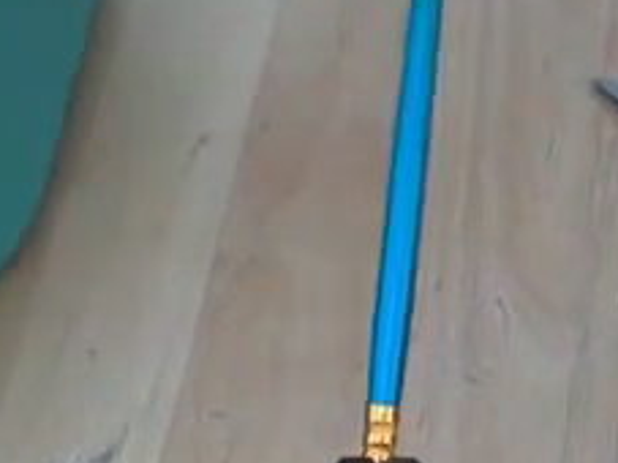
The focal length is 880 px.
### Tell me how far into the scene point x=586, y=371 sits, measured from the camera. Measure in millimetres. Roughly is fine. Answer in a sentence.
It's roughly 207 mm from the lens.

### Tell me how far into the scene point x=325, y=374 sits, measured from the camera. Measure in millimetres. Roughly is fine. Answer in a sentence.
It's roughly 215 mm from the lens.

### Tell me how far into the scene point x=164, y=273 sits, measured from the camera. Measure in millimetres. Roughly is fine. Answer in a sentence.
It's roughly 234 mm from the lens.

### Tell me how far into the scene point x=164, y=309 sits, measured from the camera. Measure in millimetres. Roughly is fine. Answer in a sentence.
It's roughly 229 mm from the lens.

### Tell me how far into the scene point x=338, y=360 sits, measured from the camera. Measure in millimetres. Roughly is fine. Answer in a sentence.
It's roughly 216 mm from the lens.

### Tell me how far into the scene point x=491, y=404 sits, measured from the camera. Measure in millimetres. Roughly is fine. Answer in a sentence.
It's roughly 206 mm from the lens.

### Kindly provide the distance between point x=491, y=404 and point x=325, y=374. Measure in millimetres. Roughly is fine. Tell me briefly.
Close to 40 mm.

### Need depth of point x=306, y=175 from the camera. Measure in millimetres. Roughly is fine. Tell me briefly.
Looks like 242 mm.

